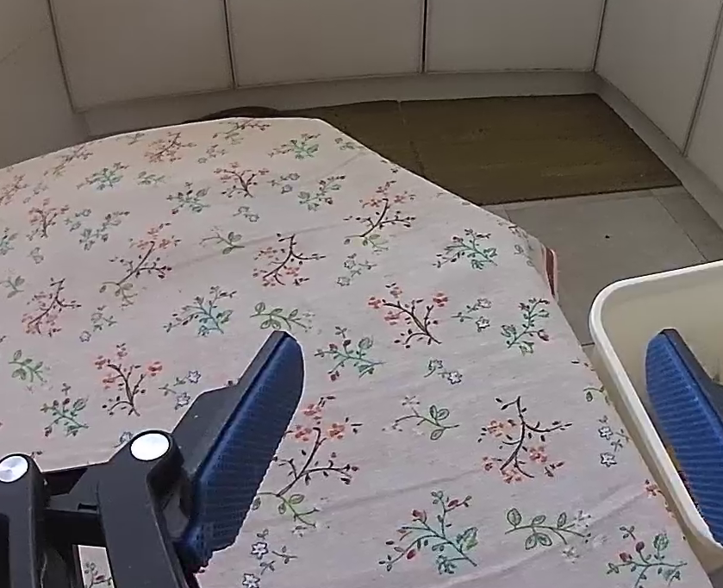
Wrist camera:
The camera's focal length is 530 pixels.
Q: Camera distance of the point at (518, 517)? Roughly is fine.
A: Depth: 25 centimeters.
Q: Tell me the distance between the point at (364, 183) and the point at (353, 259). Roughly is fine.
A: 10 centimeters or so.
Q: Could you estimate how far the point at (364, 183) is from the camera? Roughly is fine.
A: 46 centimeters from the camera.
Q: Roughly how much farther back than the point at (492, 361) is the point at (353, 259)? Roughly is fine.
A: It's 8 centimeters farther away.
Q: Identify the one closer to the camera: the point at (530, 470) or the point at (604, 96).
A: The point at (530, 470), I think.
